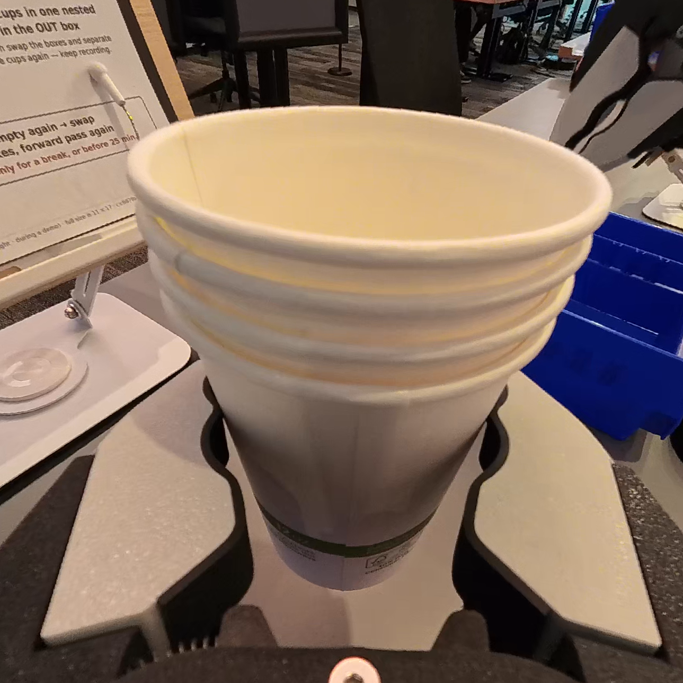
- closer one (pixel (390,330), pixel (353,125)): Pixel (390,330).
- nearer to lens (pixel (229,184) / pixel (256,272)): Pixel (256,272).
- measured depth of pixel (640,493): 8 centimeters.
